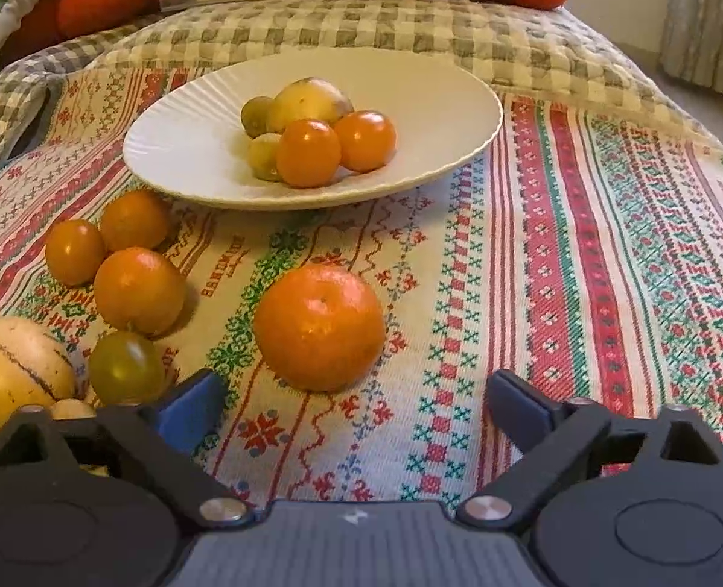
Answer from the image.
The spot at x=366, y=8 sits 0.34 metres from the camera.
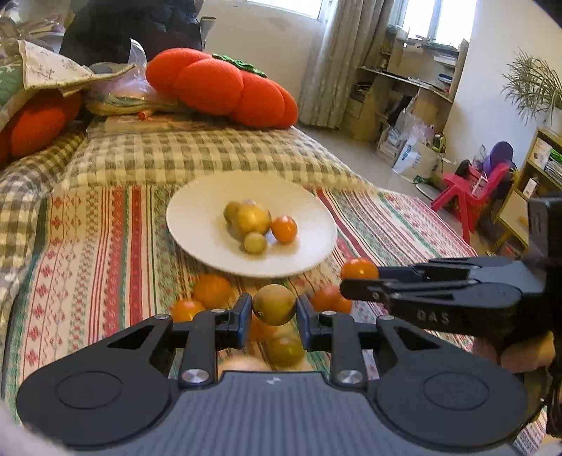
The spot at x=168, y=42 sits 0.73 metres from the camera.
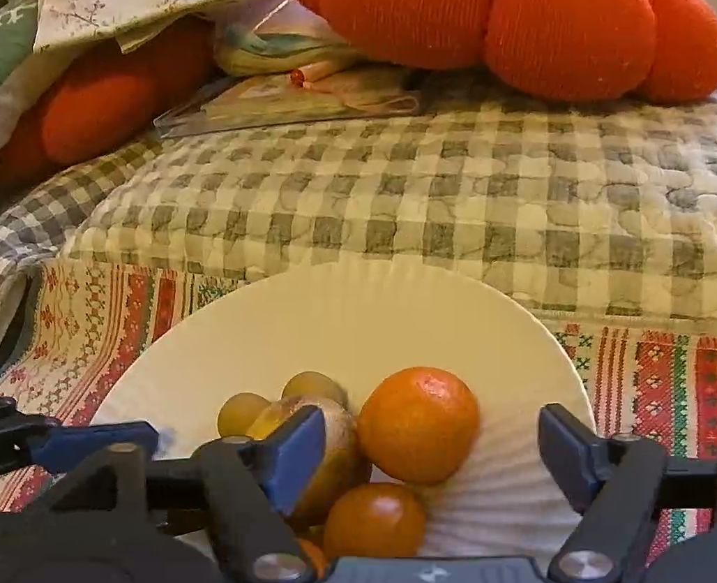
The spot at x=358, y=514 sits 0.16 metres from the camera.
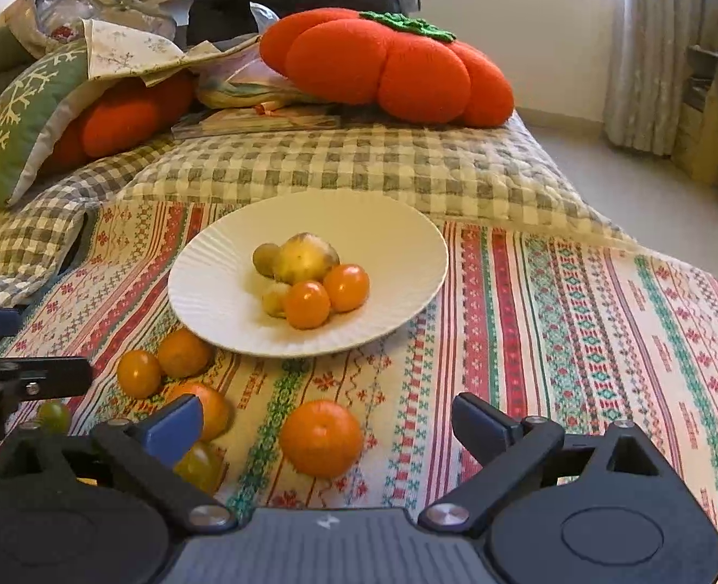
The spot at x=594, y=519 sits 0.05 metres from the camera.
